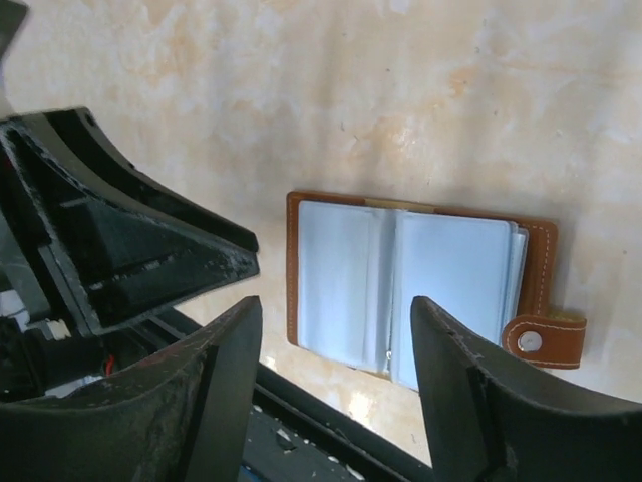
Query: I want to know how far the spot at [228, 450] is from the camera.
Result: roughly 10.5 cm
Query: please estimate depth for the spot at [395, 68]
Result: roughly 22.4 cm
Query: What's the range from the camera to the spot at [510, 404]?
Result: roughly 6.3 cm
